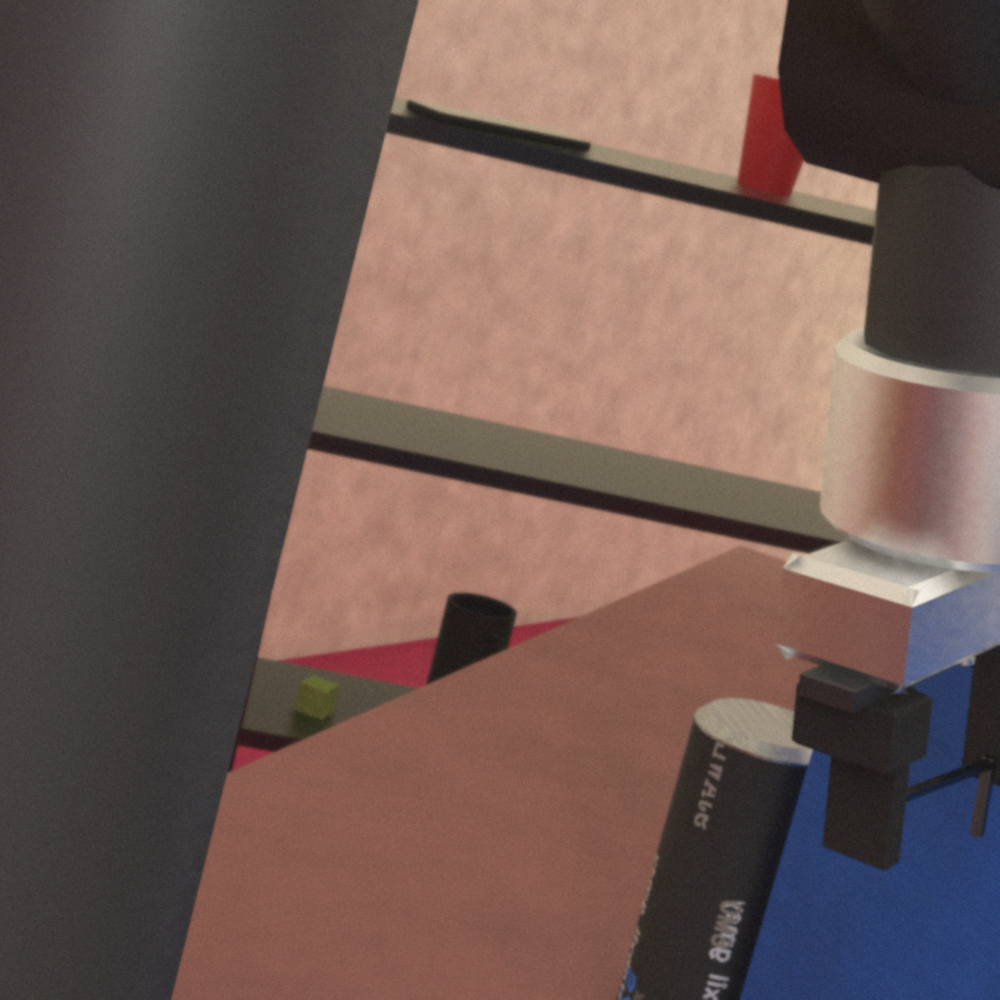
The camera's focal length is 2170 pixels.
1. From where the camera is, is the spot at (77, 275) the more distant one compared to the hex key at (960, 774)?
Nope.
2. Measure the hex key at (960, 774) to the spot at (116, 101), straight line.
389 mm.
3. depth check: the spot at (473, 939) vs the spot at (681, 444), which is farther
The spot at (681, 444).
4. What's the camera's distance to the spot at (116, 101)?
219 mm.
